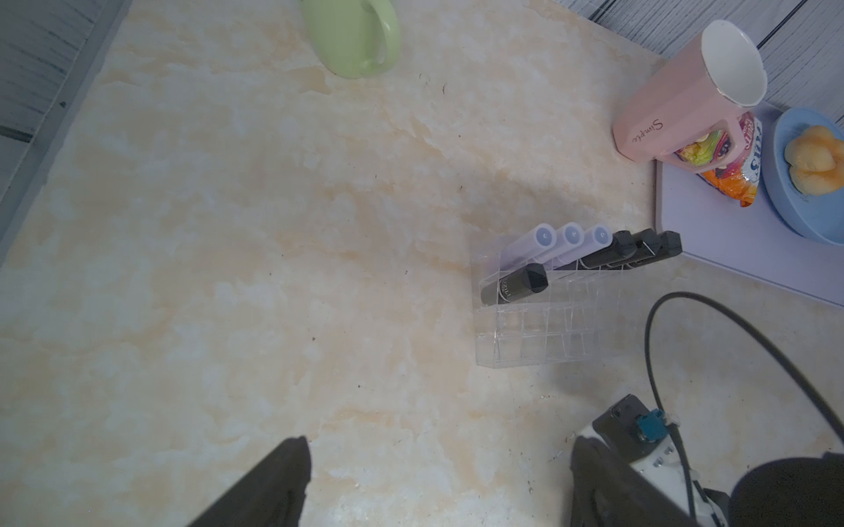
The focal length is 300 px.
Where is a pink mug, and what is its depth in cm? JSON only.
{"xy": [710, 83], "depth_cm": 25.8}
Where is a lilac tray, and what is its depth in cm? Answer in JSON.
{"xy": [740, 238], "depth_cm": 38.4}
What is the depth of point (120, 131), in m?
0.23
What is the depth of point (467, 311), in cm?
28.0
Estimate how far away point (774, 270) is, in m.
0.39
